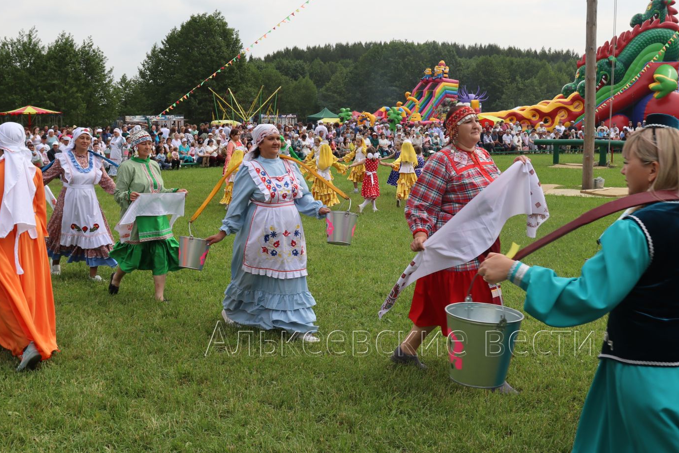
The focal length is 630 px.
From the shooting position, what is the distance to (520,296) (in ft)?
23.7

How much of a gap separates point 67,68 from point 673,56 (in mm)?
43059

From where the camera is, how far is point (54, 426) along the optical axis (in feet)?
14.1

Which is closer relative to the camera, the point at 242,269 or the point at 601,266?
the point at 601,266

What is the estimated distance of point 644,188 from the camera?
2432 millimetres

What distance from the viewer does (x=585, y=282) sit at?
2.31m

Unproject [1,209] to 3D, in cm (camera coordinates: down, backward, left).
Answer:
(-13, -496, 264)

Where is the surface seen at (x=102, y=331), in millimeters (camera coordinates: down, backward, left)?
(998, -6092, 2254)

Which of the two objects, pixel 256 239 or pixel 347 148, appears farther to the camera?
pixel 347 148

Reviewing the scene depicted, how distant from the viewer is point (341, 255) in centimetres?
941

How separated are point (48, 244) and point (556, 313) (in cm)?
754

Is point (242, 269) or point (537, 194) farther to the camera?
point (242, 269)

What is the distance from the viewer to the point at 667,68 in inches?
1133

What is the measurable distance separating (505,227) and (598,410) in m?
9.45

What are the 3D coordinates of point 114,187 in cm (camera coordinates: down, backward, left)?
(-46, -743, 264)

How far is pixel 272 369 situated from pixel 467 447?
1.82 metres

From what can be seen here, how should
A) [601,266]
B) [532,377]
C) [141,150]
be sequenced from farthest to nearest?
1. [141,150]
2. [532,377]
3. [601,266]

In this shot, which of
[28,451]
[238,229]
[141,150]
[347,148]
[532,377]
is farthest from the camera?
[347,148]

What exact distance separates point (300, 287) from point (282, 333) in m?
0.46

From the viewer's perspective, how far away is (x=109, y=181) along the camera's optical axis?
798 centimetres

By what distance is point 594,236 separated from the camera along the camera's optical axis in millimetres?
10658

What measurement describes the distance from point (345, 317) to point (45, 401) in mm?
2930

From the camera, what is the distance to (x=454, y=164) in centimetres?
477
